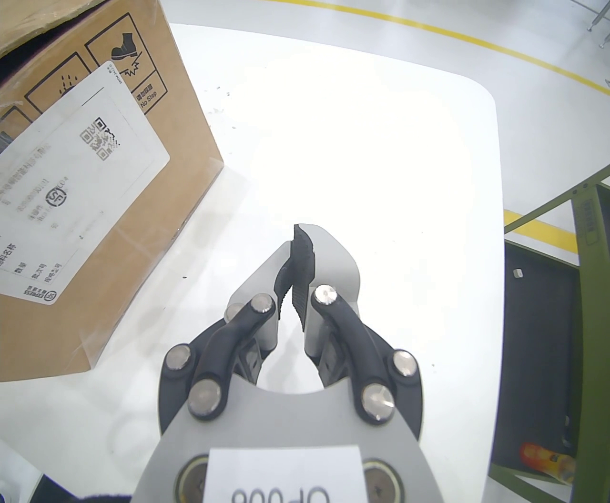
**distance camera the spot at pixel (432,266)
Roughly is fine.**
About 22 cm.

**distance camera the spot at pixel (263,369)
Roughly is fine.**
About 19 cm.

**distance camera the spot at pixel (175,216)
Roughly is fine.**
About 22 cm.

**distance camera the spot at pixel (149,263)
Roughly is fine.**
About 21 cm.

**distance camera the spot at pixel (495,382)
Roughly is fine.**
About 18 cm.

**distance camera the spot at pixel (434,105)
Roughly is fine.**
About 30 cm.

